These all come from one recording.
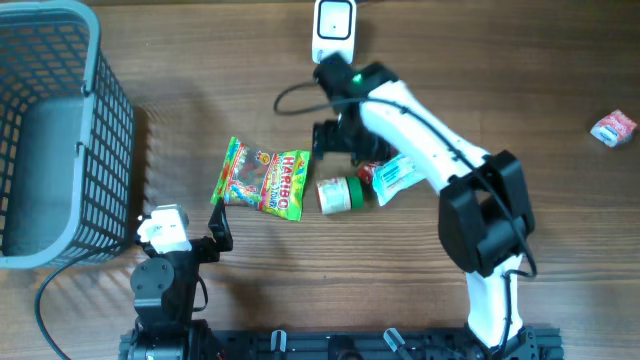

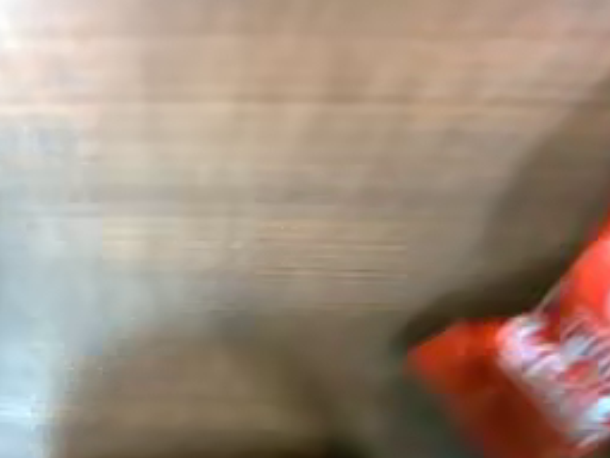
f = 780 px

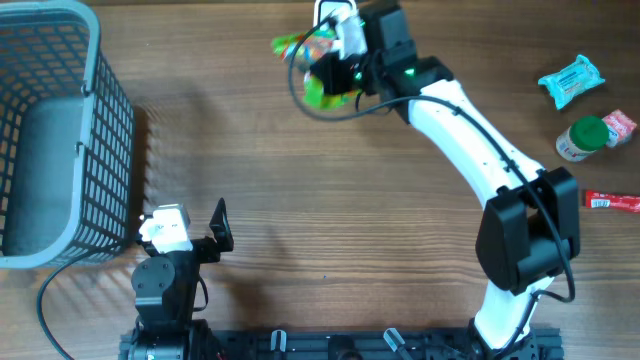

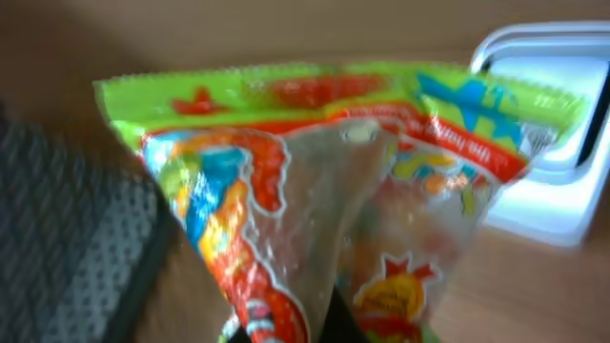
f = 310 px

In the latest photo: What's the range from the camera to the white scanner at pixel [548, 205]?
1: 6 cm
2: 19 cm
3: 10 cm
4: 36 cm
2
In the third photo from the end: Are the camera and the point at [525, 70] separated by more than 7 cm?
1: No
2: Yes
2
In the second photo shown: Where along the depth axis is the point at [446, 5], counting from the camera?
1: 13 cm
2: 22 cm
1
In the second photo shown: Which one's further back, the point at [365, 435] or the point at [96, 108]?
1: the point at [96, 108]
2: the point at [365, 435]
2
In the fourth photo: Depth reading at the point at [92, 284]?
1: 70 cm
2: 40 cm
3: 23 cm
2
